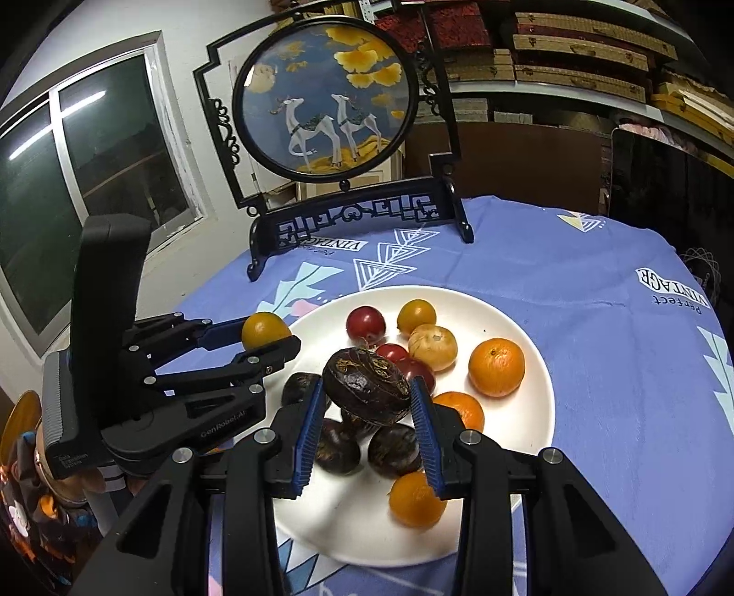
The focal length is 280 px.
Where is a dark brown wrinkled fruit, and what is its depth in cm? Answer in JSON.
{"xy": [367, 385], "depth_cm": 11.1}
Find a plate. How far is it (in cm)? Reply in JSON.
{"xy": [528, 422], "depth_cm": 16.8}
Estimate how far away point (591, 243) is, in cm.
34.3
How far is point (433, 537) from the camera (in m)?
0.127
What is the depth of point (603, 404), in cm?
16.9
